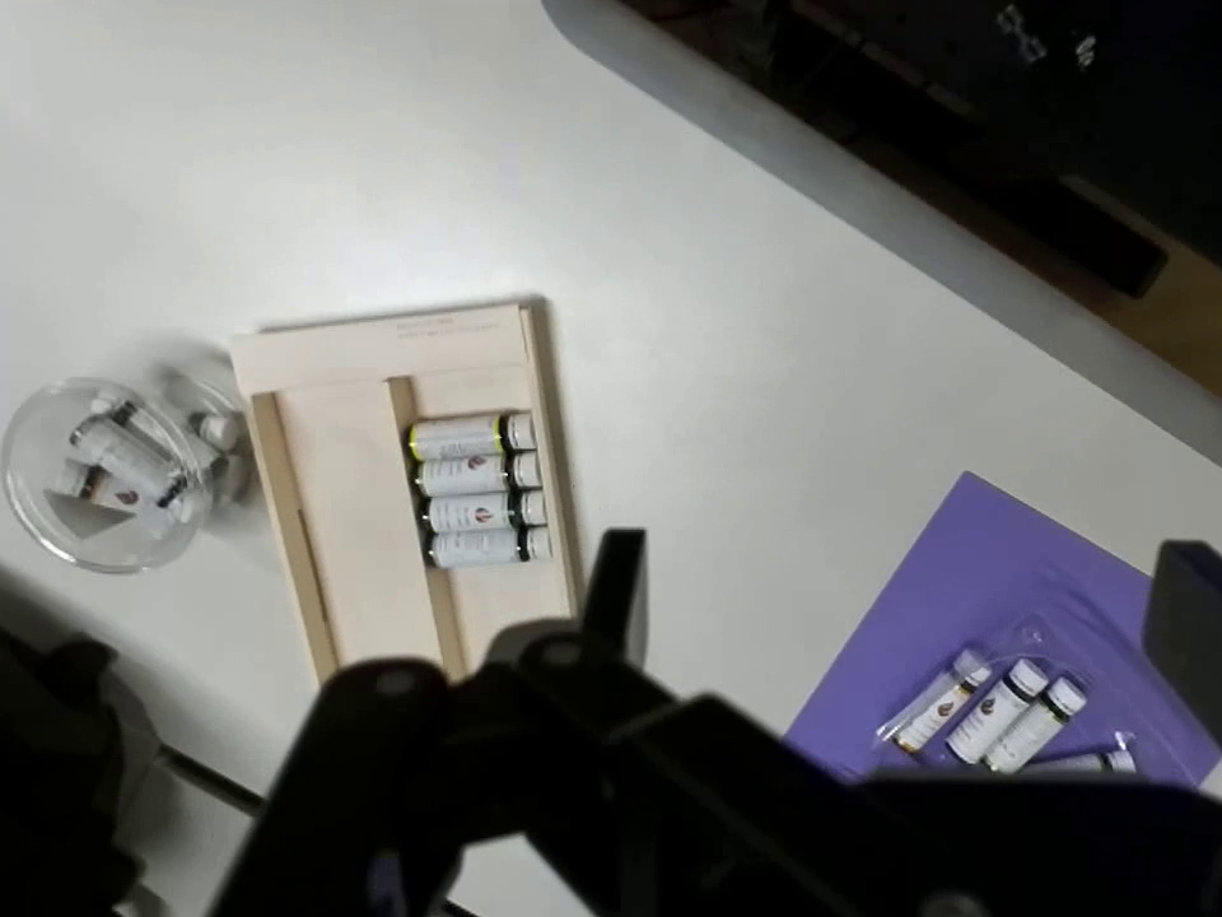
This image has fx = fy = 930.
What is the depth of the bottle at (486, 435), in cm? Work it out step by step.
Physical span ≈ 7.8 cm
Edge pixels: (407, 442), (533, 431)
Span in the image = √((533 − 407)² + (442 − 431)²) = 126 px
Depth = focal length × physical span ÷ span in the image = 930 × 7.8 ÷ 126 = 57.6 cm
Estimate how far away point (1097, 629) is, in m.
0.610
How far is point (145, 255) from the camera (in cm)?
57.2
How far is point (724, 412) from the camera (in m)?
0.586
